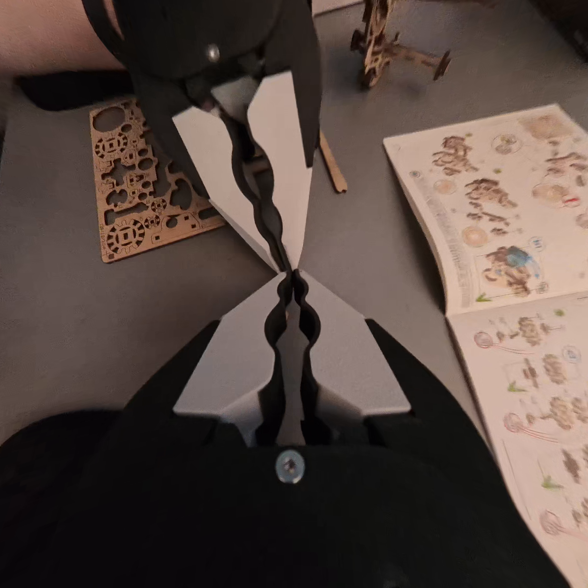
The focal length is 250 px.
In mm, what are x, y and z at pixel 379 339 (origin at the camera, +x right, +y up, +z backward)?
(30, -16, -86)

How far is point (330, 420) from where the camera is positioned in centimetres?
7.2

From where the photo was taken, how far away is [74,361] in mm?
172

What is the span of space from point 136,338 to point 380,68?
0.959ft

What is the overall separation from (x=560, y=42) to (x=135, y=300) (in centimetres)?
41.9

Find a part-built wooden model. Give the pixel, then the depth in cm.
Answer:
(374, 49), 18.5 cm

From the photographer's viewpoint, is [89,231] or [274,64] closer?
[274,64]

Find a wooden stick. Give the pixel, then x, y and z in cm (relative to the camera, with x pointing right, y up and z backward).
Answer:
(333,170), at (3.1, 9.7, -19.5)

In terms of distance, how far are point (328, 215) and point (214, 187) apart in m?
0.087

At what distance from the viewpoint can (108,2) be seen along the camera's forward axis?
0.150 m

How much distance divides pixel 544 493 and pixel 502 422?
0.121 ft

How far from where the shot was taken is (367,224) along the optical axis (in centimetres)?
18.5

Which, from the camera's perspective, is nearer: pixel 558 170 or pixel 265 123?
pixel 265 123

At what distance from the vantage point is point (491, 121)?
0.200 metres

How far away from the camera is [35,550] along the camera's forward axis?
0.126 m

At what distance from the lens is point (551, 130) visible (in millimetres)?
189

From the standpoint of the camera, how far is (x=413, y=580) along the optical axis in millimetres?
37

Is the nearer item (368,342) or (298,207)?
(368,342)

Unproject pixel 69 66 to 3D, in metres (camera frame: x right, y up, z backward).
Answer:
(-0.209, 0.212, -0.231)
